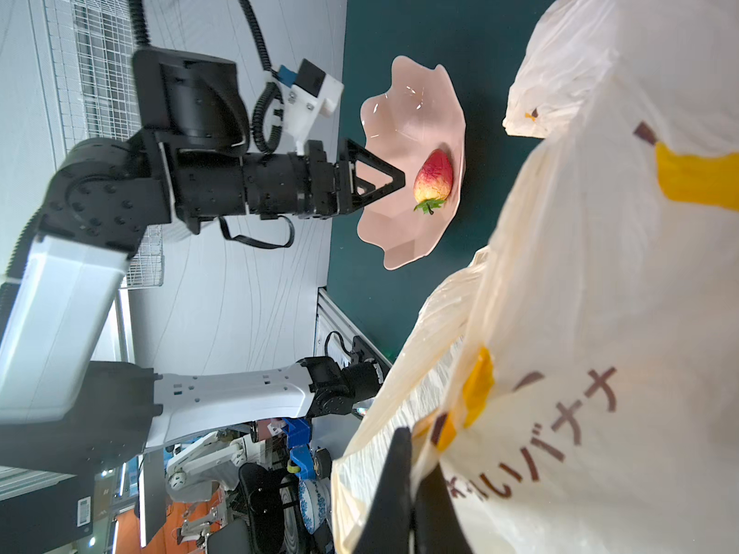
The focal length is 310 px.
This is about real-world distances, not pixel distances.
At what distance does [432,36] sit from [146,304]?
2.400ft

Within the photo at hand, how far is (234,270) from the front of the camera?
0.76 meters

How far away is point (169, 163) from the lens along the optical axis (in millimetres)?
276

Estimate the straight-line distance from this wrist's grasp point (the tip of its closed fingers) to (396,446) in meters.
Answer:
0.01

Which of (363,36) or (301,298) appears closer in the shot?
(363,36)

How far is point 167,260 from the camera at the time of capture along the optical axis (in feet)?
2.29

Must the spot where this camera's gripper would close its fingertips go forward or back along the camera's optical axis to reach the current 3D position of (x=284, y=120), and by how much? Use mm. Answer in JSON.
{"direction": "forward", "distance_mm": 221}

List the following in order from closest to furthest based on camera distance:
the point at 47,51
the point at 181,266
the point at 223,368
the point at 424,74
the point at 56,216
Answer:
the point at 56,216 < the point at 424,74 < the point at 47,51 < the point at 181,266 < the point at 223,368

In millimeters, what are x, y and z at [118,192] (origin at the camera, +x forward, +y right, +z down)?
(261, -193, -62)

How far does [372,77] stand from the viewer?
573mm

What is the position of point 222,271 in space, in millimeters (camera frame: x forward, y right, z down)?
(754, -334, -13)

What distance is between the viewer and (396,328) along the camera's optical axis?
0.54m

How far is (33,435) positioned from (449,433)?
0.41 meters

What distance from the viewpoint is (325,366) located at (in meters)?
0.55

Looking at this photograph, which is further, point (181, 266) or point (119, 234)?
point (181, 266)

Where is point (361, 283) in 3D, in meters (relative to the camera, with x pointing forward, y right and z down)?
(0.636, -0.012, 0.012)

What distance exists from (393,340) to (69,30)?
67.9 centimetres

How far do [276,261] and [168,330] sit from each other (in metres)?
0.28

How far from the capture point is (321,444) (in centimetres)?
92.8

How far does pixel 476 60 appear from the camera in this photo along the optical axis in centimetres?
36.6

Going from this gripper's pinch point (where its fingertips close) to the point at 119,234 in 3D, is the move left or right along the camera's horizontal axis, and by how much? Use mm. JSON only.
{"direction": "left", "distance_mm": 218}

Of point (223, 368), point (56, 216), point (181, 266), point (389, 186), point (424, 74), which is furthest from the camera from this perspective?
point (223, 368)

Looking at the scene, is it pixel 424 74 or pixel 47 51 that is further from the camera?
pixel 47 51

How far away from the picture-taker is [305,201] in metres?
0.33

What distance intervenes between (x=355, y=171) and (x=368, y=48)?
15.88 inches

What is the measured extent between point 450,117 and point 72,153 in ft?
1.22

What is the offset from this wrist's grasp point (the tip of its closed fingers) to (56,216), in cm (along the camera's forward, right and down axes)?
(16.2, -24.7, -9.3)
